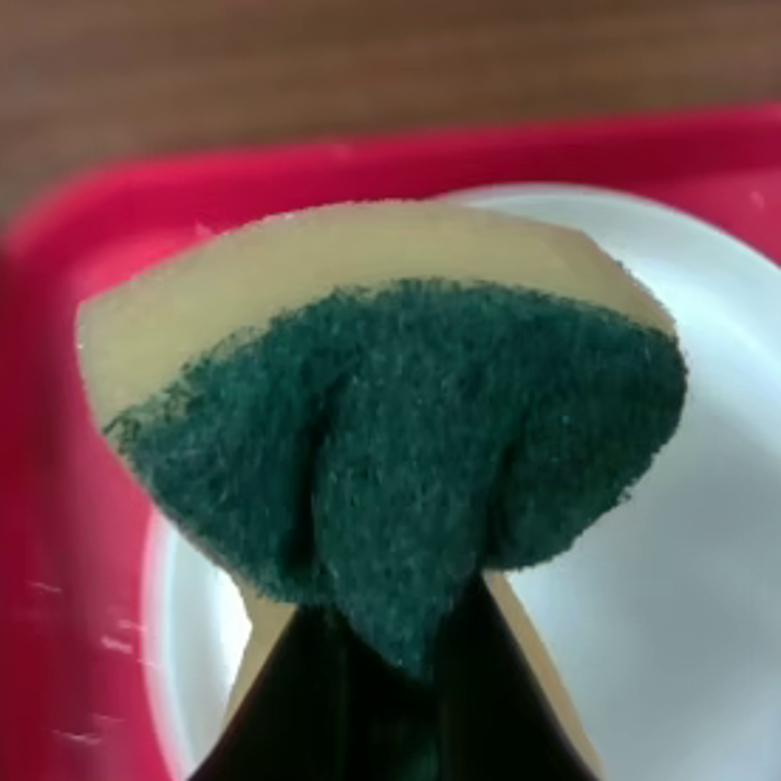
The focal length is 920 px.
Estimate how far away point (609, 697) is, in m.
0.224
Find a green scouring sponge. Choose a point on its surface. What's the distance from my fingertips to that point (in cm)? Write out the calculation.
Where the fingertips would meet: pixel (394, 619), depth ~ 9.5 cm
Green scouring sponge: pixel (386, 377), depth ~ 7.7 cm
Forward = object depth - fingertip depth = 7.7 - 9.5 = -1.8 cm
Right of the fingertips ~ -0.1 cm
Down from the fingertips ~ -2.7 cm
Total distance = sqrt(forward**2 + right**2 + down**2) = sqrt((-1.8)**2 + (-0.1)**2 + (-2.7)**2) = 3.2 cm
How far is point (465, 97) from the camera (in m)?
0.262
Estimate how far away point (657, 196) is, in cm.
26.0
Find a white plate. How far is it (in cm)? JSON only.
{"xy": [745, 612], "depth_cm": 23.4}
